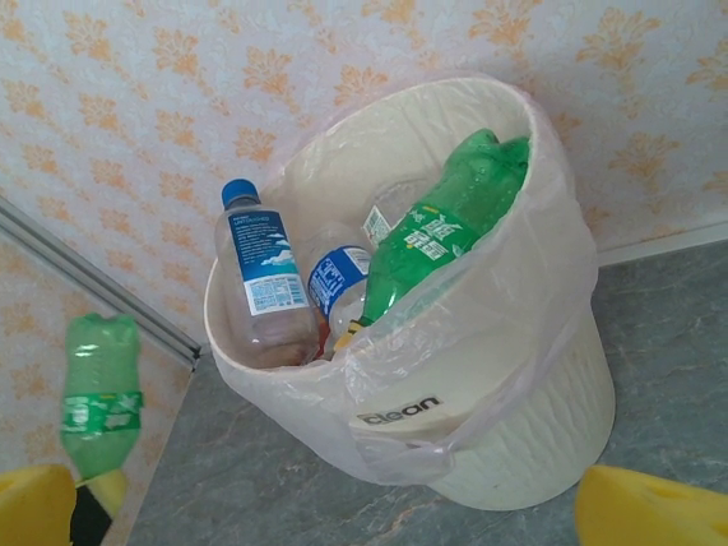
**In a mirror-image copy of this picture, where would the blue cap at (x=240, y=191) be relative to the green bottle at (x=441, y=230): left or right?**
right

**Would a leftward swipe starting at the blue cap at (x=240, y=191), as seen by the camera, head toward the green bottle at (x=441, y=230)?**
no

**Suppose a haze effect is added that grows stronger toward the top of the picture; which of the blue cap at (x=240, y=191) or the small blue-labelled bottle at (x=339, y=282) looks hazier?**
the blue cap

**Were both items moved onto the same ray from the camera without changing their distances, which would be the occluder, the green bottle at (x=441, y=230) or the blue cap at (x=240, y=191)?**
the green bottle

